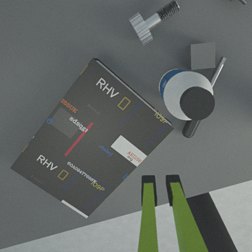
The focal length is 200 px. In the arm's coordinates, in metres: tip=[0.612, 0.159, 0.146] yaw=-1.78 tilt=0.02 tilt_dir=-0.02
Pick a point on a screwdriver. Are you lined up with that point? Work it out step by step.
Screwdriver: at (193, 124)
Going straight down, the gripper lands at: (152, 118)
Offset right in the picture ≈ 0.065 m
Offset up in the picture ≈ -0.014 m
Picture right, in the arm's axes = (cos(yaw), sin(yaw)) = (cos(-1.78), sin(-1.78)) = (-0.208, -0.978)
Picture up, in the arm's axes = (-sin(yaw), cos(yaw)) = (0.978, -0.208)
Move = offset right × picture right + offset up × picture up = 0.065 × (-0.208, -0.978) + (-0.014) × (0.978, -0.208) = (-0.027, -0.061) m
New position = tip + move = (0.612, 0.159) + (-0.027, -0.061) = (0.585, 0.098) m
Distance to move = √((-0.027)² + (-0.061)²) = 0.067 m
Lined up (within 0.02 m)? 0.067 ≥ 0.02, so no
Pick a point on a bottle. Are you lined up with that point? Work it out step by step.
Bottle: at (187, 98)
Going straight down, the gripper lands at: (152, 118)
Offset right in the picture ≈ 0.027 m
Offset up in the picture ≈ 0.049 m
Picture right, in the arm's axes = (cos(yaw), sin(yaw)) = (cos(-1.78), sin(-1.78)) = (-0.208, -0.978)
Picture up, in the arm's axes = (-sin(yaw), cos(yaw)) = (0.978, -0.208)
Move = offset right × picture right + offset up × picture up = 0.027 × (-0.208, -0.978) + 0.049 × (0.978, -0.208) = (0.042, -0.037) m
New position = tip + move = (0.612, 0.159) + (0.042, -0.037) = (0.654, 0.122) m
Distance to move = √(0.042² + (-0.037)²) = 0.056 m
Lined up (within 0.02 m)? 0.056 ≥ 0.02, so no
